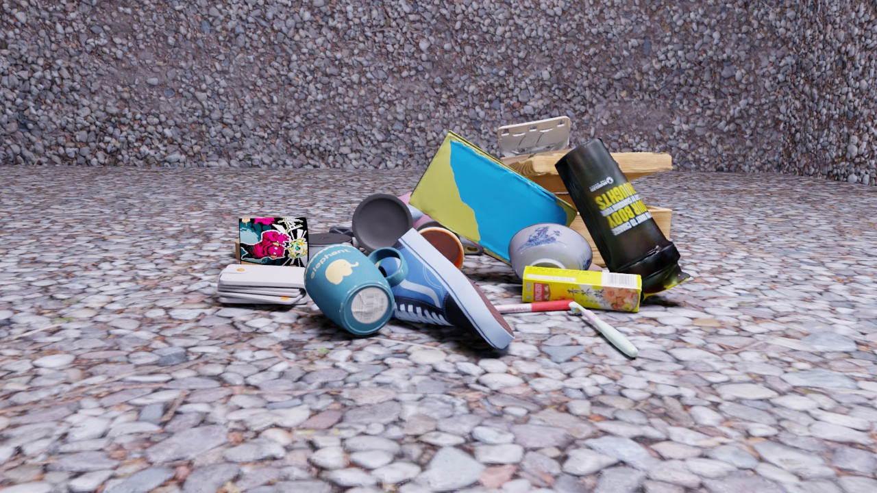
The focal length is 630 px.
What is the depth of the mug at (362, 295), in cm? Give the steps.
Opposite edges: (304, 276), (406, 276)
Actual span across the line of sight ≈ 11.6 cm
Span in the image = 406 - 304 = 102 px
Distance = focal length · actual span / span in the image = 630 · 11.6 / 102 = 71.6 cm
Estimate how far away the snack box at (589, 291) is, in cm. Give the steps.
Opposite edges: (522, 282), (641, 293)
Actual span across the line of sight ≈ 15.3 cm
Span in the image = √((641 - 522)² + (293 - 282)²) = 120 px
Distance = focal length · actual span / span in the image = 630 · 15.3 / 120 = 80.3 cm
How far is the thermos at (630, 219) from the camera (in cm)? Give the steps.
Opposite edges: (569, 151), (665, 289)
Actual span across the line of sight ≈ 22.7 cm
Span in the image = √((665 - 569)² + (289 - 151)²) = 168 px
Distance = focal length · actual span / span in the image = 630 · 22.7 / 168 = 85.1 cm
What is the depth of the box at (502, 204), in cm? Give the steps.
Opposite edges: (442, 142), (571, 223)
Actual span across the line of sight ≈ 22.2 cm
Span in the image = √((571 - 442)² + (223 - 142)²) = 152 px
Distance = focal length · actual span / span in the image = 630 · 22.2 / 152 = 92.0 cm
